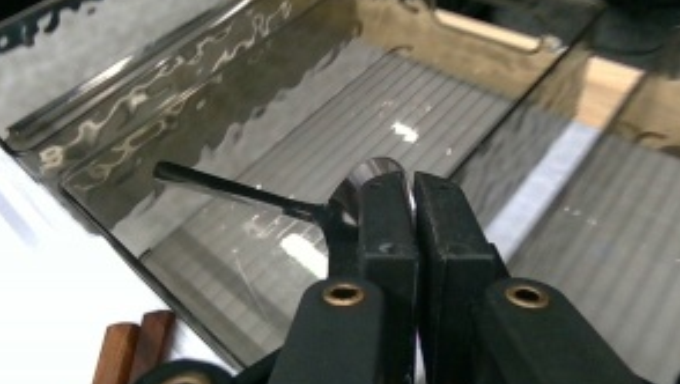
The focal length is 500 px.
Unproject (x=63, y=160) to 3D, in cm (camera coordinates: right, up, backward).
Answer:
(-14.9, 1.7, -27.4)

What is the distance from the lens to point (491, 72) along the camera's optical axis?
34.3 cm

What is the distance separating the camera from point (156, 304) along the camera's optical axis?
278mm

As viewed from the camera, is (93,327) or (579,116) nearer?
(93,327)

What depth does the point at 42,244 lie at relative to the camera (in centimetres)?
32.1

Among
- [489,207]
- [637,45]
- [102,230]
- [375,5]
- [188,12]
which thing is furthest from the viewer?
[637,45]

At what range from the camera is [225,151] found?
1.033ft

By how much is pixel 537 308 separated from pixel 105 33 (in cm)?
43.4

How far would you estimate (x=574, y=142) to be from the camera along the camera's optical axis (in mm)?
305

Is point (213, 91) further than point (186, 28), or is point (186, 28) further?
point (186, 28)

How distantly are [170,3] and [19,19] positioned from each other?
0.121 m

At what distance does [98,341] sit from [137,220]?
0.215 feet

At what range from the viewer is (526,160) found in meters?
0.276

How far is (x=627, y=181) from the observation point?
0.280 m

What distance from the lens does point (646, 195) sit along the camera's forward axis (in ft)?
0.894

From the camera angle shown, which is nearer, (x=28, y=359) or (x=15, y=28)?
(x=28, y=359)

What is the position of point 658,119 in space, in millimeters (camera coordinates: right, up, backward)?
(188, 43, -289)

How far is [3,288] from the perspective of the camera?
30.3cm

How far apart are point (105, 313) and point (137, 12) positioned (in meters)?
0.265

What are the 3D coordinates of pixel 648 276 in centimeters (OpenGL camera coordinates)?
(15.2, -4.2, -24.3)

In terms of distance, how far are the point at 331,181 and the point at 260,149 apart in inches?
2.24

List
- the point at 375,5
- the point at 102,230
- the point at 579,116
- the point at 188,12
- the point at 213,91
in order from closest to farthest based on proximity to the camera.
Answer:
the point at 102,230 → the point at 213,91 → the point at 579,116 → the point at 375,5 → the point at 188,12

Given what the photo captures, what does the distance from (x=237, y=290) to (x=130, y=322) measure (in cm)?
5.5
